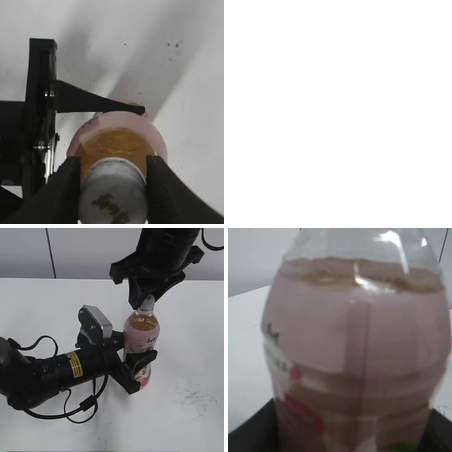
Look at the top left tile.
Question: How far are the gripper fingertips from the cap at pixel (x=112, y=200)?
A) 46 mm
B) 16 mm
C) 27 mm
D) 78 mm
Answer: B

